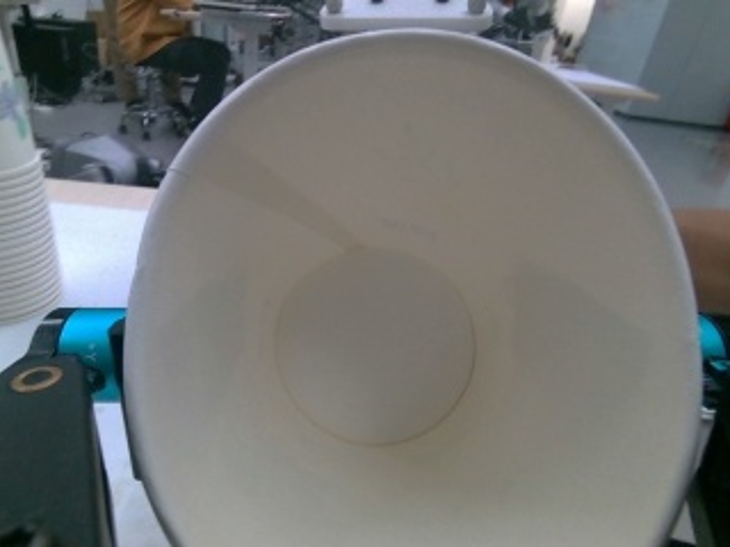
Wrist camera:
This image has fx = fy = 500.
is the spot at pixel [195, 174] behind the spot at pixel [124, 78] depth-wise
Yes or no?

no

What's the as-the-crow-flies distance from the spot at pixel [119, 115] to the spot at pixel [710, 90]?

~14.3 ft

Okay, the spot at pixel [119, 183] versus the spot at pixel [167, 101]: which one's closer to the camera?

the spot at pixel [119, 183]

